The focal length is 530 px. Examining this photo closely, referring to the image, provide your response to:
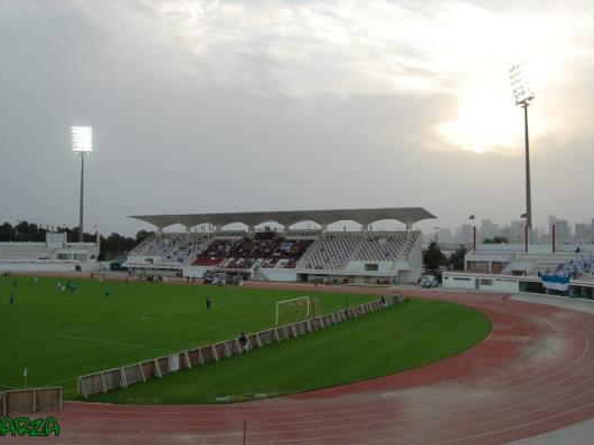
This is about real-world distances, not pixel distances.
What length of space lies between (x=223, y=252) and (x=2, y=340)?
52044mm

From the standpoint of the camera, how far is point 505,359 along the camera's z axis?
22.3 meters

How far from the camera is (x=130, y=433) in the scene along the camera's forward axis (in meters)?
13.9

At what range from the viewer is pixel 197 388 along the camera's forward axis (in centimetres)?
1799

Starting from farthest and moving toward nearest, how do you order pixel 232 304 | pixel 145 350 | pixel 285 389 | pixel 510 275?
pixel 510 275 > pixel 232 304 > pixel 145 350 > pixel 285 389

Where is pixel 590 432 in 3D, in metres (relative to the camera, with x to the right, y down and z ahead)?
(7.68, 5.50, 13.63)

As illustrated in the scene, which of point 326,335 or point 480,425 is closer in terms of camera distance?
point 480,425

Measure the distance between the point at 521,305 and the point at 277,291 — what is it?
23.0 meters

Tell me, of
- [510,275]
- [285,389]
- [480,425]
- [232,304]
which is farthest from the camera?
[510,275]

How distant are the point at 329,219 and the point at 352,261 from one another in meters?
9.22

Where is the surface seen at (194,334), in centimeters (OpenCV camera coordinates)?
(-539, 590, 2780)

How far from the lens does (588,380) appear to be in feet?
61.1

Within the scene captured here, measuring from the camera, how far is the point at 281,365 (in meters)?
21.3

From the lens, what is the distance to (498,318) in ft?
112

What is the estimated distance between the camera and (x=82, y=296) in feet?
150

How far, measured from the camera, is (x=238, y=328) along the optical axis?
29775mm

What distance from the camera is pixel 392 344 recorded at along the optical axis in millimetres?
25378

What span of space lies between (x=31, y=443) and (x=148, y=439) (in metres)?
2.99

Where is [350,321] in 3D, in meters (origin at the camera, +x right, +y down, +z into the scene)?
(3.33, 6.14, 32.58)

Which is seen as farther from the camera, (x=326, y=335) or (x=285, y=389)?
(x=326, y=335)

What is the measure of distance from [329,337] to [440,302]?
1807 centimetres

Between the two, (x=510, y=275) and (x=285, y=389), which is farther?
(x=510, y=275)

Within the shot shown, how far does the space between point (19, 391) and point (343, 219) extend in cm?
5721
